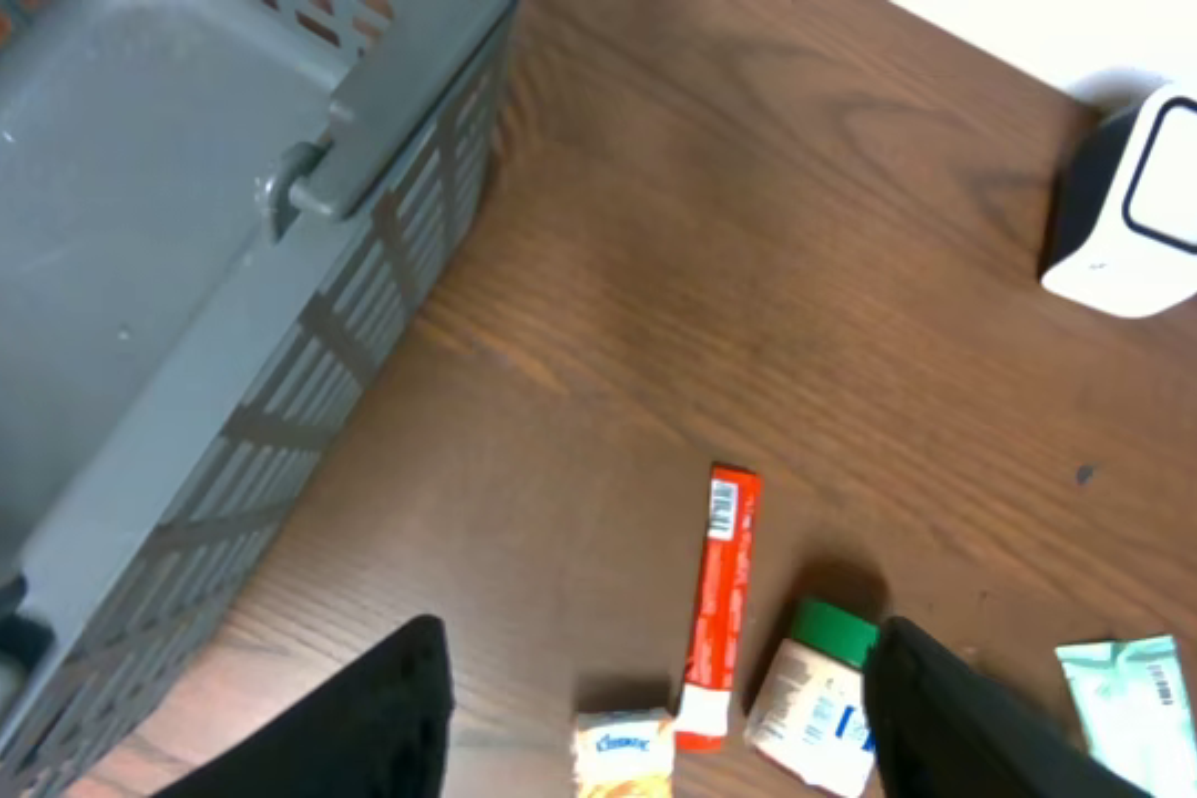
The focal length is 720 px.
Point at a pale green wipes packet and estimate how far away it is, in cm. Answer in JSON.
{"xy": [1124, 674], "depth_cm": 45.5}
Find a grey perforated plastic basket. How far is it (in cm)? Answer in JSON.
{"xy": [193, 258], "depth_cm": 39.4}
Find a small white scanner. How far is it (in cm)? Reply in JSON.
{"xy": [1153, 187], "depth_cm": 43.9}
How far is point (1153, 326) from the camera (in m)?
0.51
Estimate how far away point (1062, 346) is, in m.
0.49
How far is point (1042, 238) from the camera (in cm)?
50.4
